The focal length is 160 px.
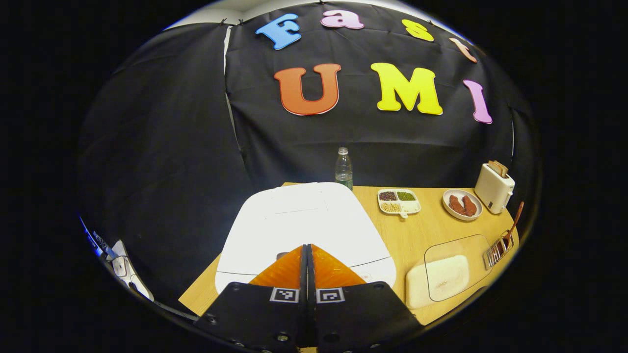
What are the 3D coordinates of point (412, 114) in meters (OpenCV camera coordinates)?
(0.442, -0.333, 0.549)

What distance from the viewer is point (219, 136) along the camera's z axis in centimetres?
66.9

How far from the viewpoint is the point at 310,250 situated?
13.4 centimetres

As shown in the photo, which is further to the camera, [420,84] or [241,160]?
[241,160]

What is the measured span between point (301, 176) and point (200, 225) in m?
0.634

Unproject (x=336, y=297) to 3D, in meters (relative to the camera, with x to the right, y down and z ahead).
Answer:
(0.012, 0.073, 0.061)

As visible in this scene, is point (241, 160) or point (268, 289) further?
point (241, 160)

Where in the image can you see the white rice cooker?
(304, 223)

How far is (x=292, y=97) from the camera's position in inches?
25.50

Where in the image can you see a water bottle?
[344,169]

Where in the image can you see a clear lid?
(444, 277)

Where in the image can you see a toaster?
[494, 187]

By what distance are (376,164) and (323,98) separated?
431 mm

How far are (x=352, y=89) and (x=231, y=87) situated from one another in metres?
0.661

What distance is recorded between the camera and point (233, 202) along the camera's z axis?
2.606 ft

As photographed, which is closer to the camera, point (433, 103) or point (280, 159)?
point (433, 103)

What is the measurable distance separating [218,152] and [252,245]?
27.16 inches

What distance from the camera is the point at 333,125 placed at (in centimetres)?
66.9

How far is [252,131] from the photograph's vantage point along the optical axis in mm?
768

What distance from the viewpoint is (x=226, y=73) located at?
0.600 metres

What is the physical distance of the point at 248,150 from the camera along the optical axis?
82.0 centimetres
